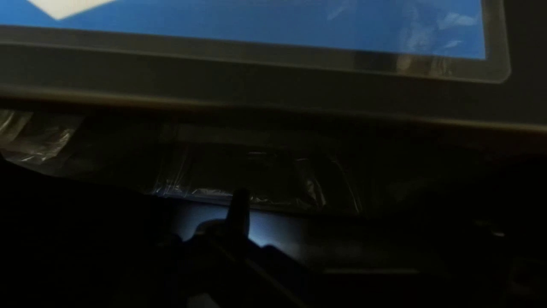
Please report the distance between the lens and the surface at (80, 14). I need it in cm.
11 centimetres.

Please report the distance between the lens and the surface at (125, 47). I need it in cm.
10 centimetres.

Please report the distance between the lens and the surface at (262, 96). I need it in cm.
10 centimetres.

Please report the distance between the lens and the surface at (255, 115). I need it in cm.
10 centimetres.

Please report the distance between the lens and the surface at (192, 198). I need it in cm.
50 centimetres.

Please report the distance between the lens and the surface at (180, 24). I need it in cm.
11 centimetres.

